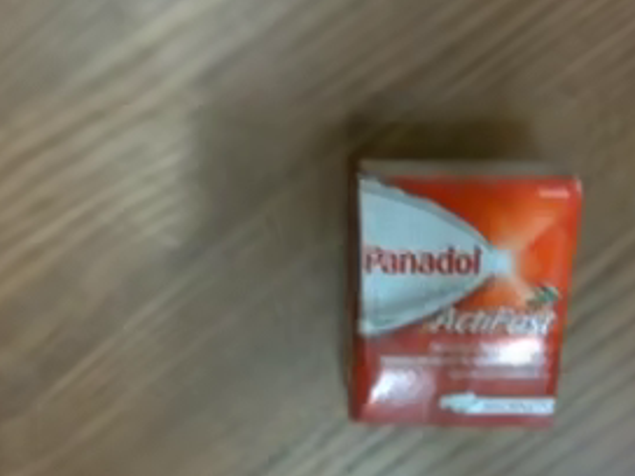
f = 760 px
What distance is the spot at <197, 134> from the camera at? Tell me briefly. The camera sees the spot at <197, 134> at a depth of 0.268 m.
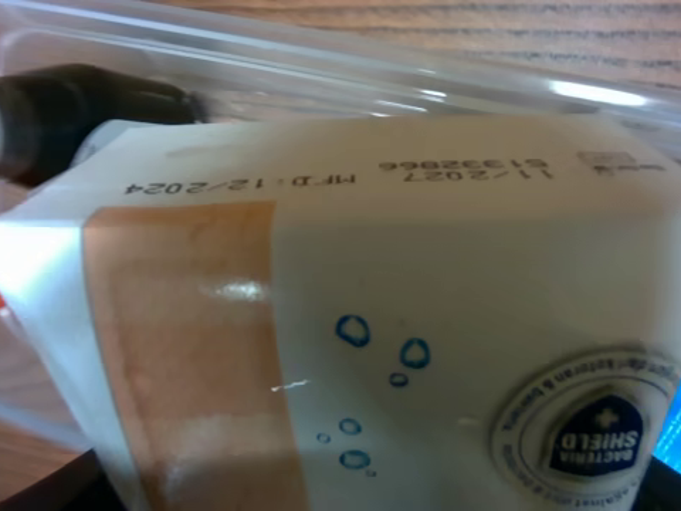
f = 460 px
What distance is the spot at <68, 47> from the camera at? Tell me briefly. The camera sees the spot at <68, 47> at a depth of 0.238 m.
